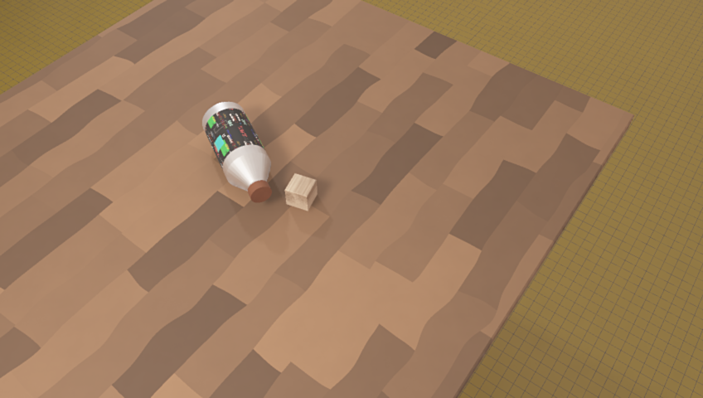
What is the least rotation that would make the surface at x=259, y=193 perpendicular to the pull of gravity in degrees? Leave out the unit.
89
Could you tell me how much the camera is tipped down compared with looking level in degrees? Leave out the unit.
51
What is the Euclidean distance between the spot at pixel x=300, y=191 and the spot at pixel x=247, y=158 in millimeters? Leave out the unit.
84
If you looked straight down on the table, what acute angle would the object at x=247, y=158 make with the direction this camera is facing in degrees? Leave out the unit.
26
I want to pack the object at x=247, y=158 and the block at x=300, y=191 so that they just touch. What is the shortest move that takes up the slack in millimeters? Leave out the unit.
17
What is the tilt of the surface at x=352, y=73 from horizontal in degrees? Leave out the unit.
0
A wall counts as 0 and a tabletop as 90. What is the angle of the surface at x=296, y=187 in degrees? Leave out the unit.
89
